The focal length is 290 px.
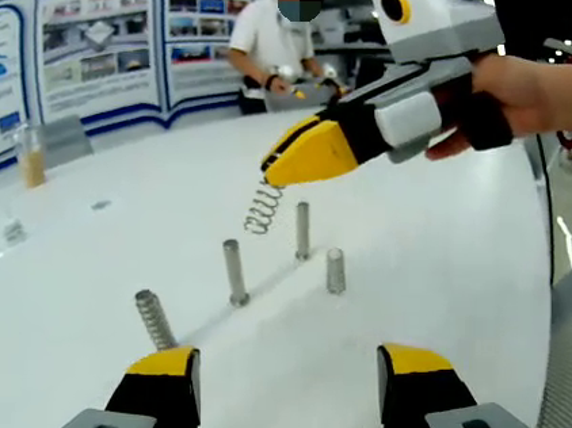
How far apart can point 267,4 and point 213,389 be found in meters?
1.647

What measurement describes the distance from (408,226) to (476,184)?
25.6 cm

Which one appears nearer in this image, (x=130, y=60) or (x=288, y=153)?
(x=288, y=153)

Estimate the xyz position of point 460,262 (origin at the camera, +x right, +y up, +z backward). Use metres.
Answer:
(0.185, -0.051, -0.263)

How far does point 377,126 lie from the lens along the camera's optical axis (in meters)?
0.135

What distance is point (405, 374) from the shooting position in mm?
80

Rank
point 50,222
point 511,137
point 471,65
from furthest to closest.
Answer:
point 50,222 → point 511,137 → point 471,65

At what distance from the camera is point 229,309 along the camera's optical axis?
8.81 inches

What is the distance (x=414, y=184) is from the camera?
463 mm

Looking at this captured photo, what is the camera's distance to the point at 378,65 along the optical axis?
7.634ft

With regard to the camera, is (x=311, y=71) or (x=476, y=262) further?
(x=311, y=71)

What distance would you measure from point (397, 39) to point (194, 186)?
402mm

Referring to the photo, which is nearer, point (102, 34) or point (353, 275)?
point (353, 275)

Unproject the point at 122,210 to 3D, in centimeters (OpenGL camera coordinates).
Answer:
(-25.6, 0.5, -40.1)

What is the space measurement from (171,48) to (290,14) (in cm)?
118.0

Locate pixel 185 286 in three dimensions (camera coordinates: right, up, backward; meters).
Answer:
(-0.093, -0.067, -0.249)

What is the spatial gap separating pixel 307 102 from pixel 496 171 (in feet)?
3.749

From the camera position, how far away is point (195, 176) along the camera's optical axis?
523 mm

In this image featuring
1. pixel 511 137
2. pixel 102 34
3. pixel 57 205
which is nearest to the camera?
pixel 511 137

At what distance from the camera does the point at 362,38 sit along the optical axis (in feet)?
6.689

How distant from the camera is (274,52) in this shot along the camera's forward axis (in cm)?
138.2

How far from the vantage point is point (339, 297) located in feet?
0.766

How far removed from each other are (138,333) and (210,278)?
3.45 inches
